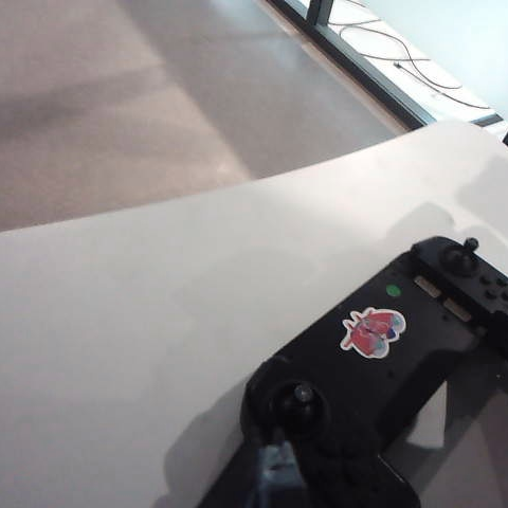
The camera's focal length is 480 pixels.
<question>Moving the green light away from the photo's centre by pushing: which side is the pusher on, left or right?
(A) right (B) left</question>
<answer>B</answer>
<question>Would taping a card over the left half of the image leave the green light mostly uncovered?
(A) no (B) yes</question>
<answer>B</answer>
